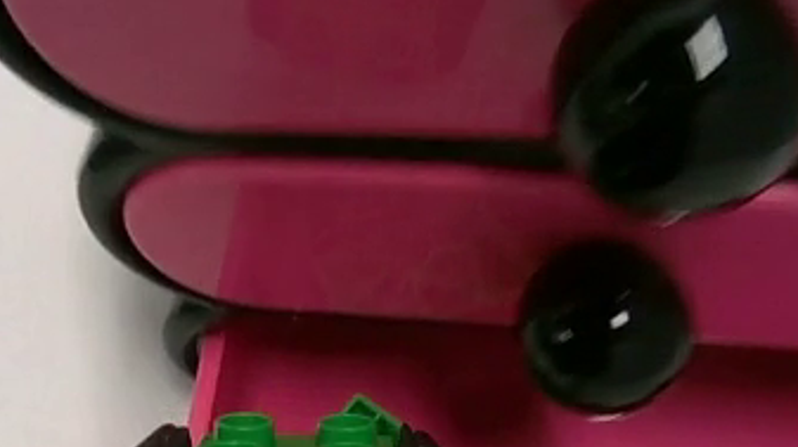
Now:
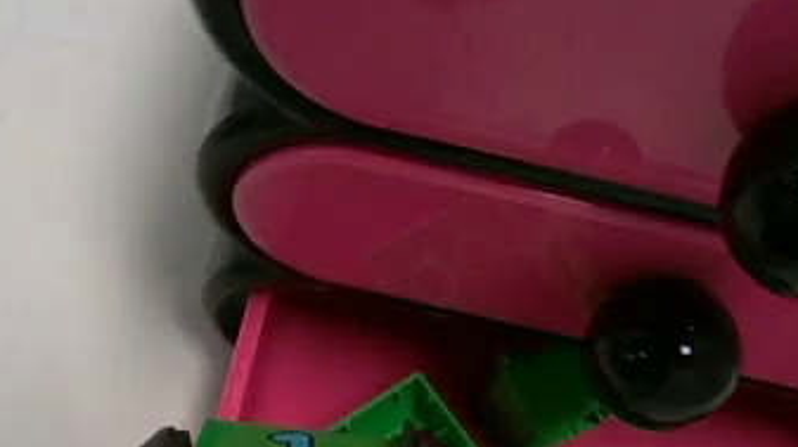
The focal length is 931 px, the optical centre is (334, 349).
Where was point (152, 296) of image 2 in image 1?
[146, 353]
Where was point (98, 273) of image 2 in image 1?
[92, 337]
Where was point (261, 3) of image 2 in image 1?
[38, 22]
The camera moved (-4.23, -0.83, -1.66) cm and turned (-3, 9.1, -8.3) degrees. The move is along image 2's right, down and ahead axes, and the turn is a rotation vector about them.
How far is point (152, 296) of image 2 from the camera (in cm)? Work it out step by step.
Match in image 1: (146, 353)
Lens distortion: small
Corrected for the turn = (146, 353) rotated by (3, -9.1, 8.3) degrees = (-9, 264)
Disparity in x = -9 - 152 = -161 px
Pixels from centre = -9 - 334 = -343 px
Depth = (focal length * move right - pixels from centre * move ahead) / disparity = (931 * (-4.23) - (-343) * (-1.66)) / (-161) = (-3938.13 - 569.38) / (-161) = -4507.51 / (-161) = 28.0 cm
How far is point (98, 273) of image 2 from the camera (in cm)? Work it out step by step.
Match in image 1: (92, 337)
Lens distortion: small
Corrected for the turn = (92, 337) rotated by (3, -9.1, 8.3) degrees = (-66, 238)
Disparity in x = -66 - 98 = -164 px
Pixels from centre = -66 - 334 = -400 px
Depth = (focal length * move right - pixels from centre * move ahead) / disparity = (931 * (-4.23) - (-400) * (-1.66)) / (-164) = (-3938.13 - 664) / (-164) = -4602.13 / (-164) = 28.1 cm
